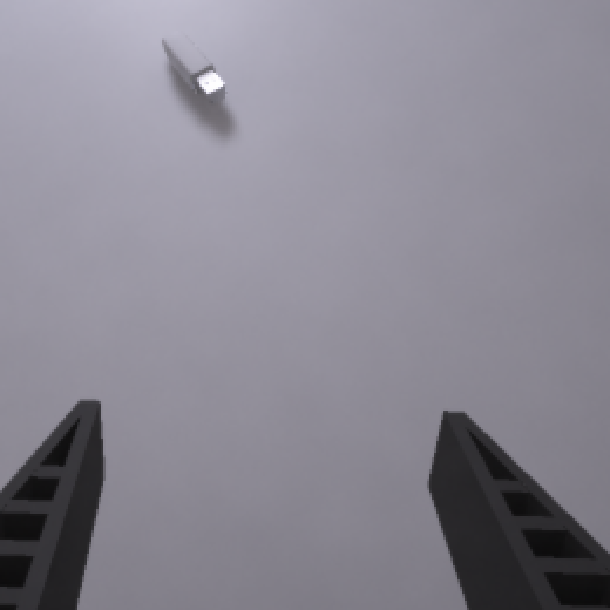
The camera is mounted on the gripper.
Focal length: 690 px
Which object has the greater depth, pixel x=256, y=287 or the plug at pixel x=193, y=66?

Farther: the plug at pixel x=193, y=66

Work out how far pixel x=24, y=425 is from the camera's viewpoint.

Approximately 0.225 metres.

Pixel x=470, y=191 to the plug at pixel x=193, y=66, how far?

Approximately 0.127 metres.

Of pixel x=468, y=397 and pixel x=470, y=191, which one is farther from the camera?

Pixel x=470, y=191.

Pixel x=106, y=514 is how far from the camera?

Pixel x=106, y=514 sits about 0.208 metres away.

